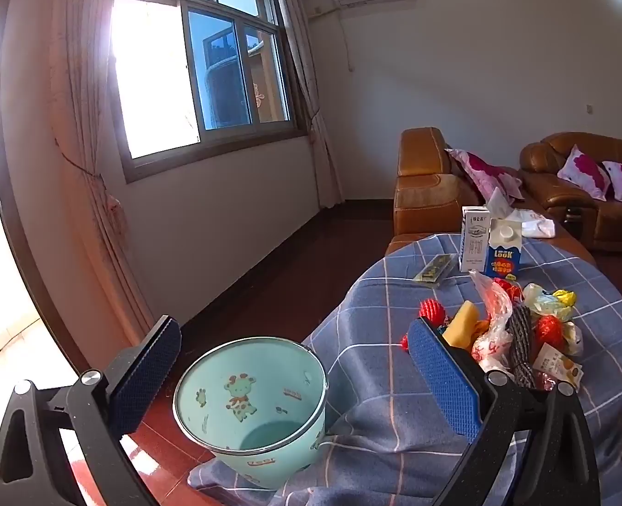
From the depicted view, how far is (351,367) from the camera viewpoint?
0.378 meters

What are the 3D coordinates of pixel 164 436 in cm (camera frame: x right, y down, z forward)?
(-55.3, 72.7, 82.9)

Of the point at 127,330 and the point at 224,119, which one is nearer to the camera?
the point at 127,330

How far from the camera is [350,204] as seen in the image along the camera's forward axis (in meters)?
2.933

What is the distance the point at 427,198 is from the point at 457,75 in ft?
5.721

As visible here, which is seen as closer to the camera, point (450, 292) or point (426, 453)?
point (426, 453)

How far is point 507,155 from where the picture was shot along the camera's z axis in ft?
6.966

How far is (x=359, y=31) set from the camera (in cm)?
212.5

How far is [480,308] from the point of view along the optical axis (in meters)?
0.418

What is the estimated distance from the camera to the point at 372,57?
2.215m

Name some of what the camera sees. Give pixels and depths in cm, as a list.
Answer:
- mint green bin (252,403): 49.7 cm

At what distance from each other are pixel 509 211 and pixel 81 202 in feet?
6.447

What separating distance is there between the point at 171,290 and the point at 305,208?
153.4 centimetres

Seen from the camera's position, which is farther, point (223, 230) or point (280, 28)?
point (280, 28)

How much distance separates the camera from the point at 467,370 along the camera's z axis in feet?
0.253

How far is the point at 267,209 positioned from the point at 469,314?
5.863 feet

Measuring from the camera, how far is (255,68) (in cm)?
190.6

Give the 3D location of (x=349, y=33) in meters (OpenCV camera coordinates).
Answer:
(0.415, -2.139, 2.171)
